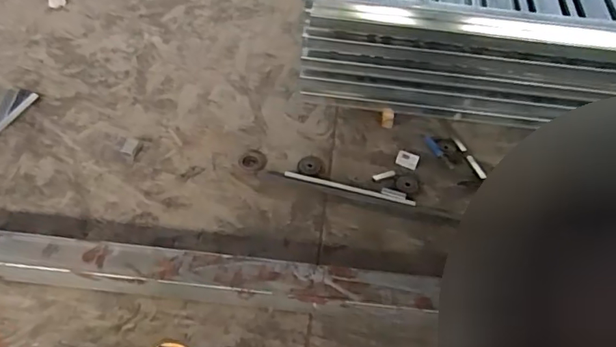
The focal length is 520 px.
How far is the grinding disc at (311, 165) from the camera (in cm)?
176.2
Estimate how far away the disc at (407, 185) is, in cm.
171.8
